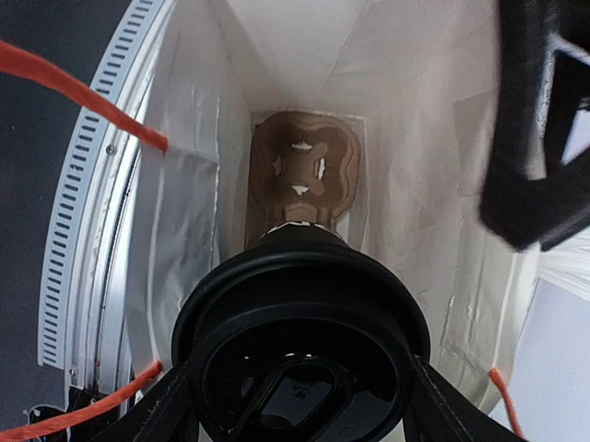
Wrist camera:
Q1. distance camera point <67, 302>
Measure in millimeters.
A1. 288

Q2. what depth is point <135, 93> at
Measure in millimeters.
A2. 294

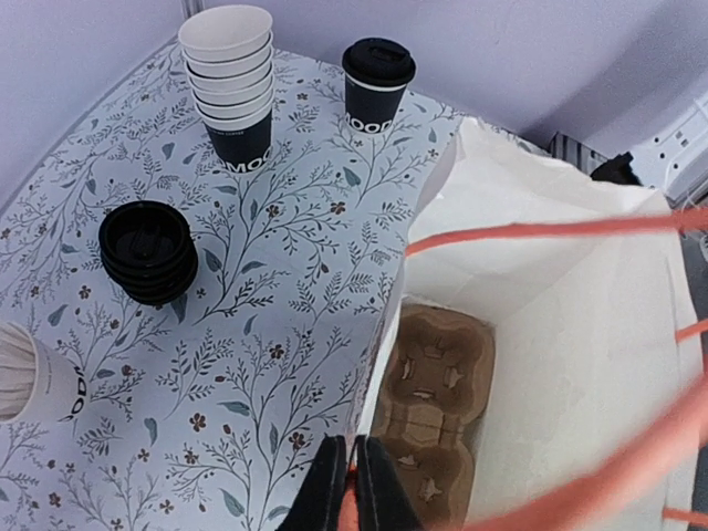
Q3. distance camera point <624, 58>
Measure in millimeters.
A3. 400

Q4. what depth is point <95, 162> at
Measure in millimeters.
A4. 436

